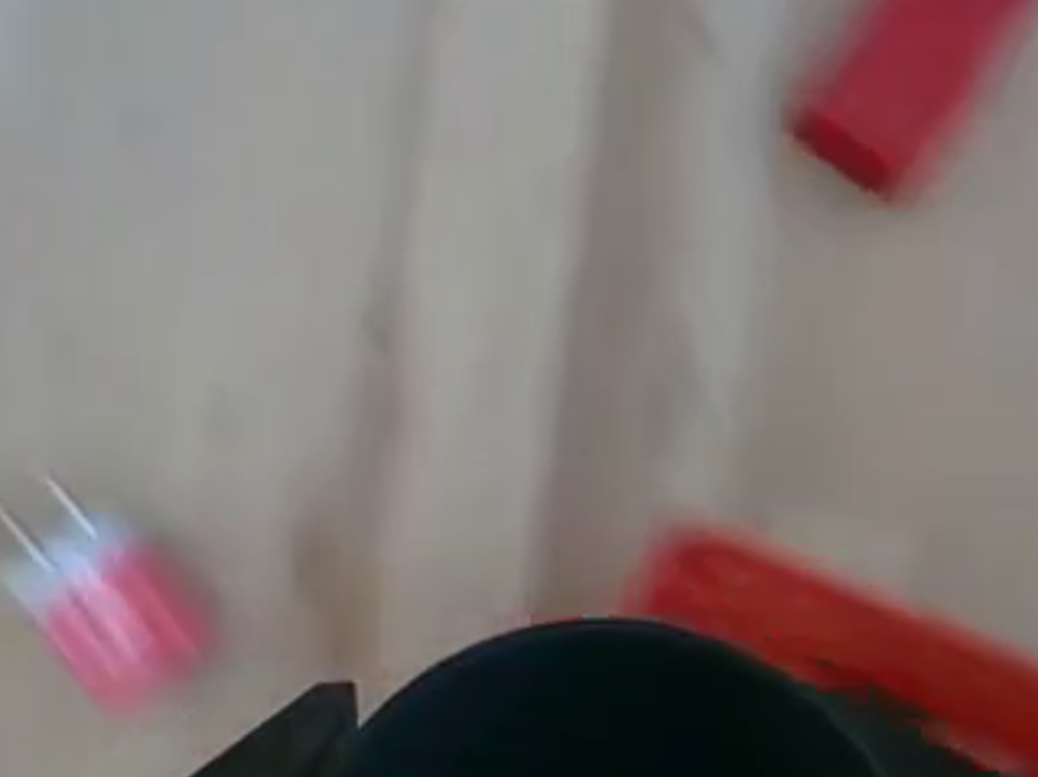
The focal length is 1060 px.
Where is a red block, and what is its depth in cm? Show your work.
Pixel: (883, 105)
Opposite edges: (860, 14), (973, 96)
Size in the image = √((973 - 860)² + (96 - 14)²) = 140 px
Real size ≈ 3.2 cm
Depth = focal length · real size / size in the image = 1060 · 3.2 / 140 = 24.2 cm
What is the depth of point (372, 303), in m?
0.252
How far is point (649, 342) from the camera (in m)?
0.255
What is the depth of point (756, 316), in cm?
25.7
